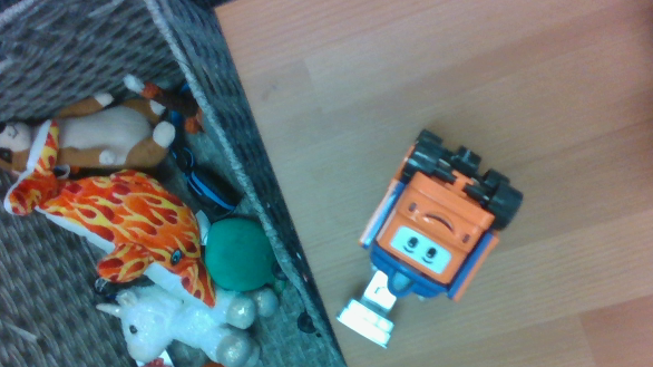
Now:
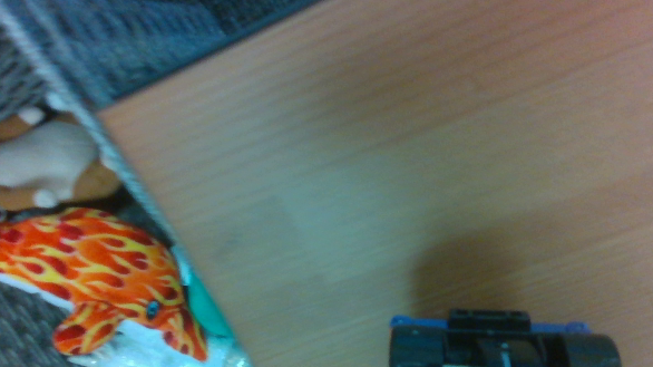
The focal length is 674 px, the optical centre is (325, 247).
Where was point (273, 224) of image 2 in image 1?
[301, 74]
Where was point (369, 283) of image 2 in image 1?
[352, 113]
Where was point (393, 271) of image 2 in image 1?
[365, 106]
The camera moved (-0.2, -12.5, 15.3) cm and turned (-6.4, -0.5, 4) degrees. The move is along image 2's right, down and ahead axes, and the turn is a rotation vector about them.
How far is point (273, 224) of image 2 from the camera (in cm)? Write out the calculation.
Same point in image 1: (301, 74)
Lens distortion: small
Corrected for the turn = (301, 74) rotated by (6.4, 0.5, -4) degrees = (291, -7)
Shift in y = -7 - 224 = -231 px
Pixels from centre = -7 - 247 = -254 px
Depth = (focal length * move down - pixels from centre * move ahead) / shift = (674 * (-12.5) - (-254) * 15.3) / (-231) = (-8425 - (-3886.2)) / (-231) = -4538.8 / (-231) = 19.6 cm
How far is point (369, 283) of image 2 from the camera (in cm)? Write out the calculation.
Same point in image 1: (352, 113)
Lens distortion: small
Corrected for the turn = (352, 113) rotated by (6.4, 0.5, -4) degrees = (346, 31)
Shift in y = 31 - 283 = -252 px
Pixels from centre = 31 - 247 = -216 px
Depth = (focal length * move down - pixels from centre * move ahead) / shift = (674 * (-12.5) - (-216) * 15.3) / (-252) = (-8425 - (-3304.8)) / (-252) = -5120.2 / (-252) = 20.3 cm
